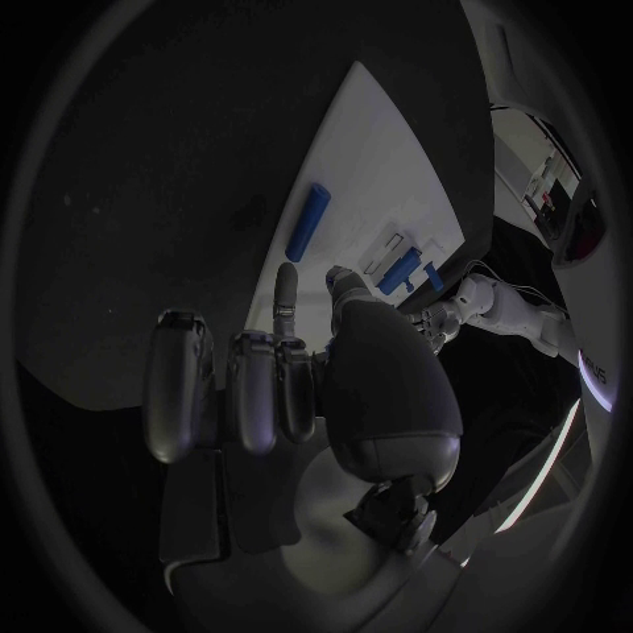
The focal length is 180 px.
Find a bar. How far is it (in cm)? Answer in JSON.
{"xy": [310, 220], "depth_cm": 11.9}
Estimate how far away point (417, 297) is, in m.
0.459
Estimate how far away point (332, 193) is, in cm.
12.4
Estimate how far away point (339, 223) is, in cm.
15.0
